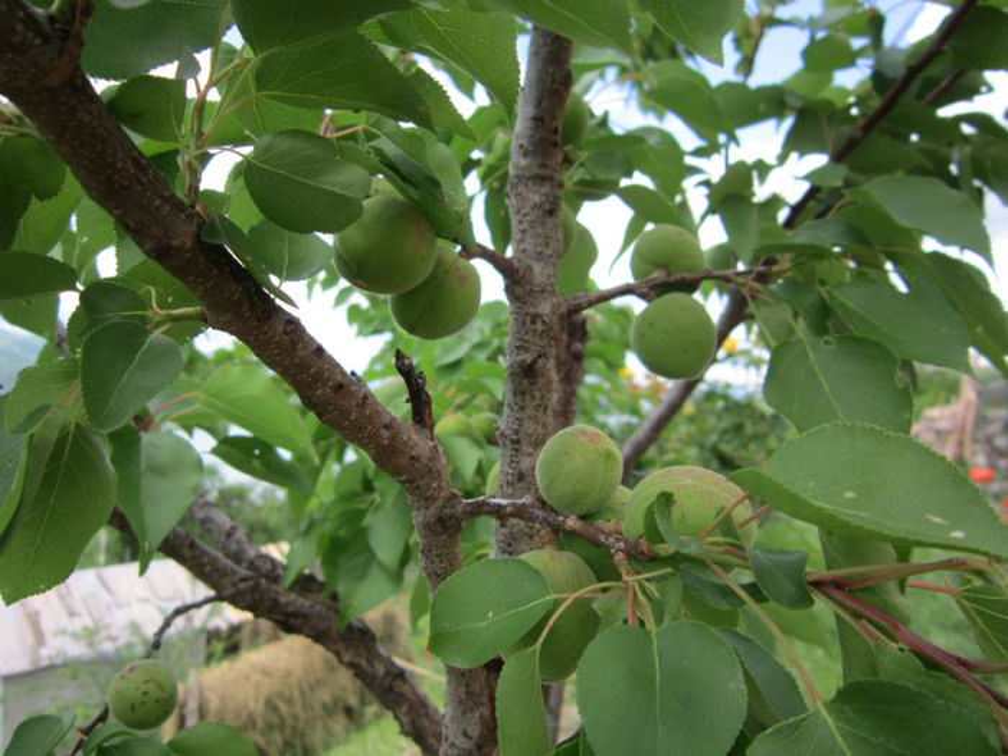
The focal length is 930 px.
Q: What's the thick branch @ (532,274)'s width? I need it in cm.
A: 1.8 cm.
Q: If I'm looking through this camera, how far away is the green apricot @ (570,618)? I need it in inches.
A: 13.2 in.
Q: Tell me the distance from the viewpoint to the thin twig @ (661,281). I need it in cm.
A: 46.2 cm.
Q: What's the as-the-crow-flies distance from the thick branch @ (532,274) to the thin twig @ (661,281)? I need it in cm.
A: 7.4 cm.
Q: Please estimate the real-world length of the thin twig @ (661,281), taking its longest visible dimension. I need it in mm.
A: 105 mm.
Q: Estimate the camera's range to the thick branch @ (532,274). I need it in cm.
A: 42.8 cm.
